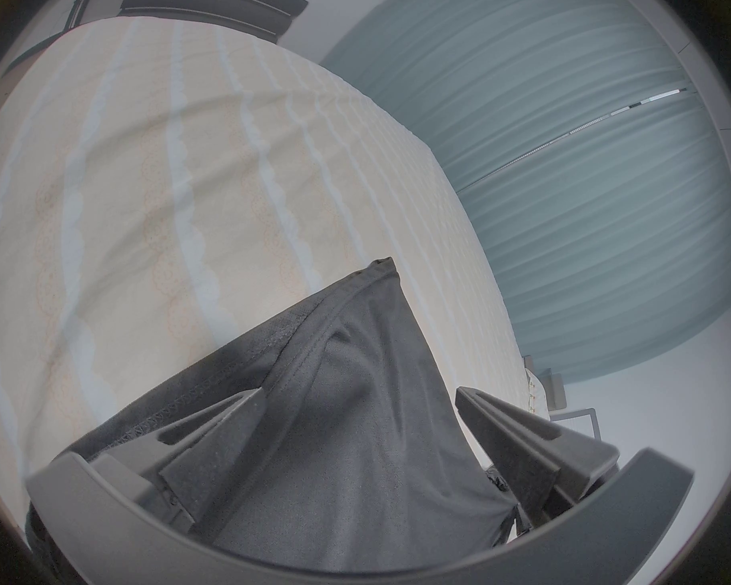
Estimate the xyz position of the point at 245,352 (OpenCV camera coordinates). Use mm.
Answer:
(-67, 34, 103)

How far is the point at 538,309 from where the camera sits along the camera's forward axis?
3.911 feet

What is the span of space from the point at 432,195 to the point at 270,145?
48.5 cm

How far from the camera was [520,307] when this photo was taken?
1.26 metres

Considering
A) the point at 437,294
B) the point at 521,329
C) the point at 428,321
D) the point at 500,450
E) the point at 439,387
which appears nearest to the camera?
the point at 500,450

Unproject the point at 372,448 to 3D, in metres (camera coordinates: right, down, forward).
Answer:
(0.006, 0.122, 0.140)

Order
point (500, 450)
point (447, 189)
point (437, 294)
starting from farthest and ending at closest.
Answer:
point (447, 189), point (437, 294), point (500, 450)

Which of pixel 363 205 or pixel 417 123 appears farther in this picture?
pixel 417 123

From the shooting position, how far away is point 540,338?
1.25 meters

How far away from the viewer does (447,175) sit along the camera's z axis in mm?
1193

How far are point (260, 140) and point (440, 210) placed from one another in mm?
510

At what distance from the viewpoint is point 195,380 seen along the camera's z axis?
0.260 ft

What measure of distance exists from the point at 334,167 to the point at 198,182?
0.538 ft

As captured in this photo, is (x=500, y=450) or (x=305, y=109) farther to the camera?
(x=305, y=109)

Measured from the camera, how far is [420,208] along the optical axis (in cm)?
40.8

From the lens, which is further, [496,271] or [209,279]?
[496,271]

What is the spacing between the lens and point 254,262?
12.7cm

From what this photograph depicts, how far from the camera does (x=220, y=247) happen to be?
0.11 m

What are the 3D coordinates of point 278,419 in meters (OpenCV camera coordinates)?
(-0.049, 0.073, 0.102)

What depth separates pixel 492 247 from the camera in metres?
1.22

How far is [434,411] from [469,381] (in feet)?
0.51

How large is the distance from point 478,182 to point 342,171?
4.142 ft

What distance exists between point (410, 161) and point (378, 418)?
60.1 cm
